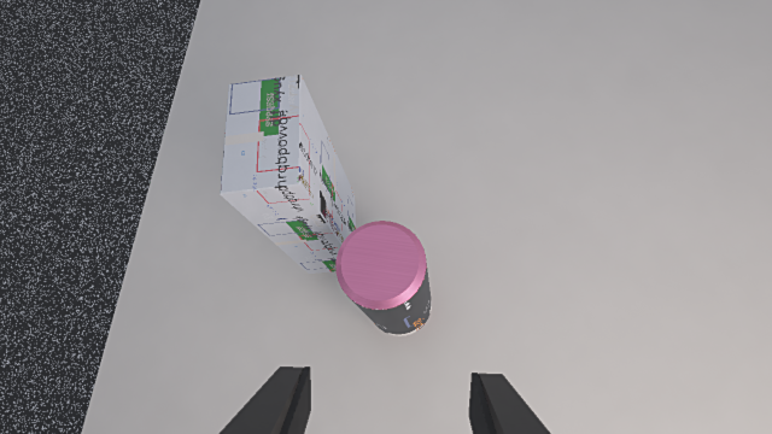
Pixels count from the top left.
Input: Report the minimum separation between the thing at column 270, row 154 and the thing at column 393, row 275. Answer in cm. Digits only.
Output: 2.2
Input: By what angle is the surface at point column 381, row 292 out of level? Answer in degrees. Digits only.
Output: 0
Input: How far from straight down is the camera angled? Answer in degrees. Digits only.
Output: 23
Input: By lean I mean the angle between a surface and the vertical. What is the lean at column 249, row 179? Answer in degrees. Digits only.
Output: 90
